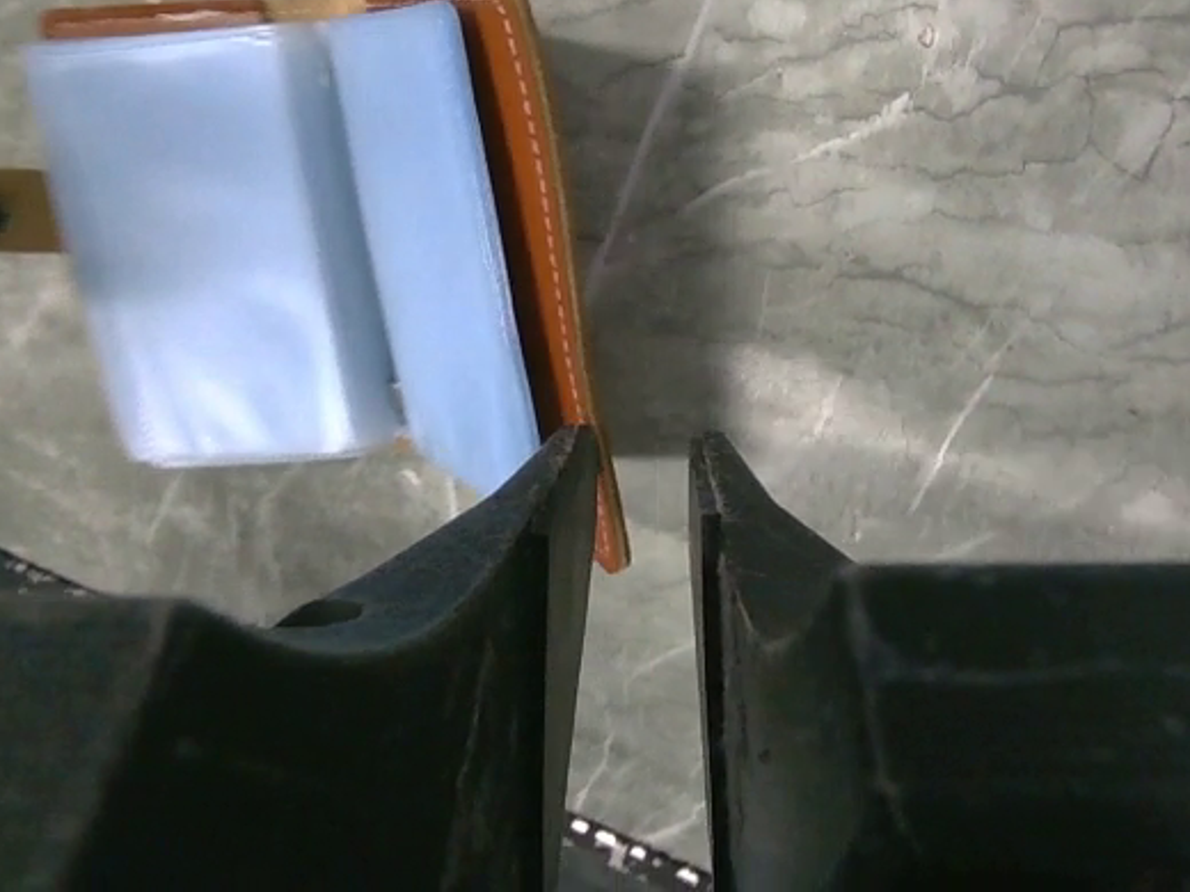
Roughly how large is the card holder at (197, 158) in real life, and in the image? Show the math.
Real span ~ 9.3 cm
Edge pixels: (171, 36), (257, 459)
Span in the image = sqrt((257 - 171)**2 + (459 - 36)**2) = 432 px
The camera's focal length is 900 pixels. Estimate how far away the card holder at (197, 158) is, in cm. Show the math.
Distance from the camera = focal length * real span / span in the image = 900 * 9.3 / 432 = 19.4 cm
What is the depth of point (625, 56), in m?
0.17
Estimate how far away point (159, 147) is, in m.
0.18
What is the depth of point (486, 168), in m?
0.15
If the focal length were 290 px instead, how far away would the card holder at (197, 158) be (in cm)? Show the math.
Distance from the camera = focal length * real span / span in the image = 290 * 9.3 / 432 = 6.2 cm
